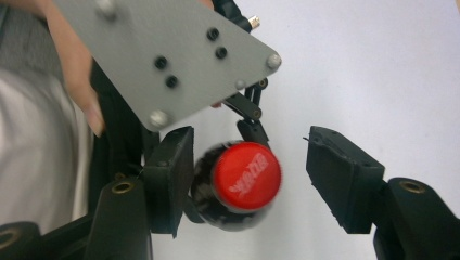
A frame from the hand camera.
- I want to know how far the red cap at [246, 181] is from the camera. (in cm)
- 11.0 cm
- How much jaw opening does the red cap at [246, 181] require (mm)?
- 32 mm
